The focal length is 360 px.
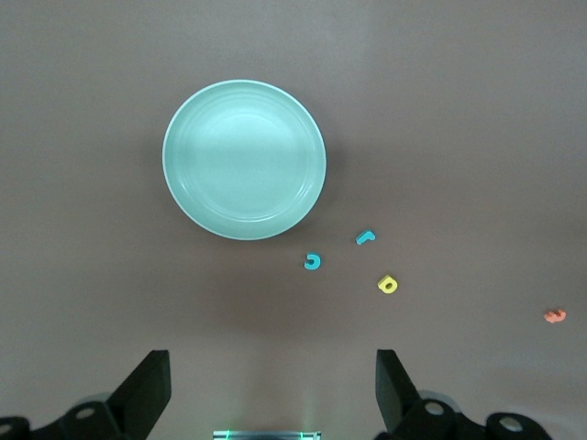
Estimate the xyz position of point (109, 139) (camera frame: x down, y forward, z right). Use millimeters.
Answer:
(-105, 439, -232)

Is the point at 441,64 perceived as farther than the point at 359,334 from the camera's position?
No

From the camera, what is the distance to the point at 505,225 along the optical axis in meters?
0.513

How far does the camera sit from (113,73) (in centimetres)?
41.2

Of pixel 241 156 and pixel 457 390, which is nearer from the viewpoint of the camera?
pixel 241 156

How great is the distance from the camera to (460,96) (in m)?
0.443

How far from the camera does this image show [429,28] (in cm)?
41.3

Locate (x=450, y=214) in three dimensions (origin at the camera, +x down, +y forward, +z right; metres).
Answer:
(-0.013, 0.502, 0.219)

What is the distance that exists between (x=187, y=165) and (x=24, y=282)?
30.3cm

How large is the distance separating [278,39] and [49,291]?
470 mm

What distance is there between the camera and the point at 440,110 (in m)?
0.448

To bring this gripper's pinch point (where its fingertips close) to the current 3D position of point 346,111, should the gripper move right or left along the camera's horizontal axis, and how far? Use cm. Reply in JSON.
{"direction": "right", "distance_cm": 7.3}

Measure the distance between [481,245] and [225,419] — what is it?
51.8 centimetres

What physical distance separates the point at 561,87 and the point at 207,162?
0.458 m

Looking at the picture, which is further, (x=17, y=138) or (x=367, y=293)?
(x=367, y=293)

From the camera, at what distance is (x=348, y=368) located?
1.958ft

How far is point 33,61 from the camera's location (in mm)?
403

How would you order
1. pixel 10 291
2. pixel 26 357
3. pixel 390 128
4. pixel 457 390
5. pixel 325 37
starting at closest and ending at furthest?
pixel 325 37 < pixel 390 128 < pixel 10 291 < pixel 26 357 < pixel 457 390

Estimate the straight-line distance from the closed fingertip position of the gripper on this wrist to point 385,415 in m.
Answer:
0.054

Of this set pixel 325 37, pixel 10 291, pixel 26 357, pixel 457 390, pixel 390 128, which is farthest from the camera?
pixel 457 390

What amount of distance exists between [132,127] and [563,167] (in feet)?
1.883

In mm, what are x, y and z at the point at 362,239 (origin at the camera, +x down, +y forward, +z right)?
(22, 502, 94)

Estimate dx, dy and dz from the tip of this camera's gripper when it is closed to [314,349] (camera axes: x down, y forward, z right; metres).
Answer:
(0.142, 0.413, 0.039)

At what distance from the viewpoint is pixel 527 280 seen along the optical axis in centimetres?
55.1

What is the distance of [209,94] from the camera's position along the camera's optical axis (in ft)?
1.343

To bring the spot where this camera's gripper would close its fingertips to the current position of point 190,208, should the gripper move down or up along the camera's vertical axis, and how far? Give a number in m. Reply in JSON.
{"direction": "up", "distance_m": 0.082}

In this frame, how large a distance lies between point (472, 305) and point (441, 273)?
0.086 metres
